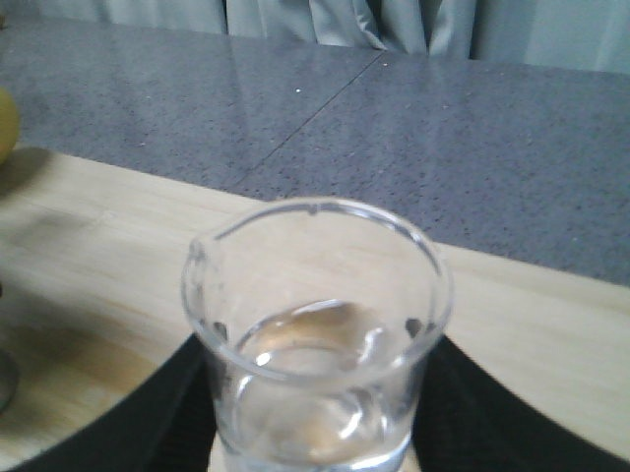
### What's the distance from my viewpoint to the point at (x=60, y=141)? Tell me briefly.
Measured from the camera, the point at (x=60, y=141) is 35.7 centimetres away.

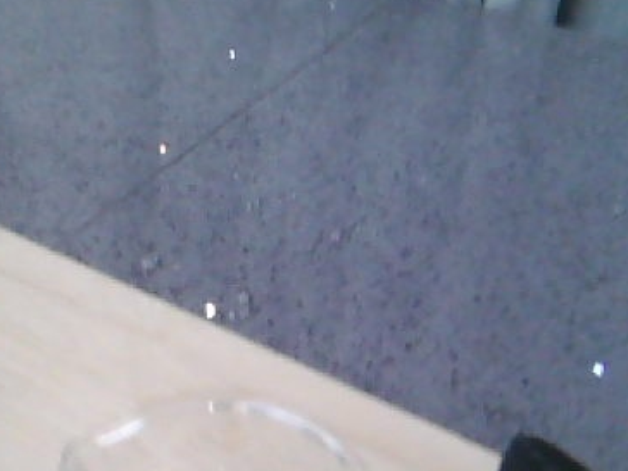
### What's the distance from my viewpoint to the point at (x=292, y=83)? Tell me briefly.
Measured from the camera, the point at (x=292, y=83) is 41.0 centimetres away.

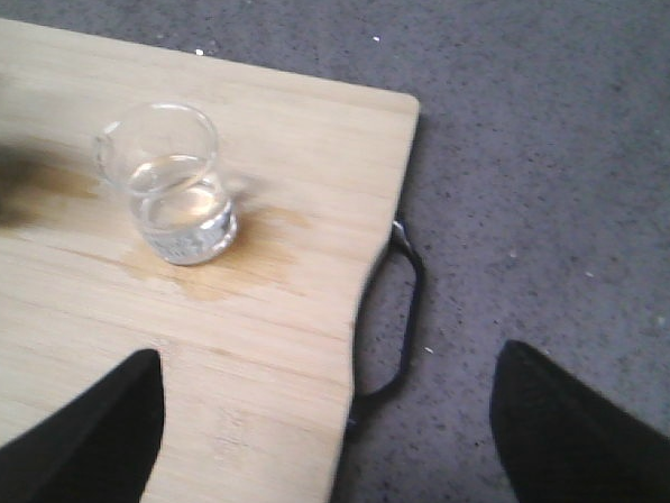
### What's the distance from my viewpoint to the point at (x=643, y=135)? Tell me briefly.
Measured from the camera, the point at (x=643, y=135) is 32.6 centimetres away.

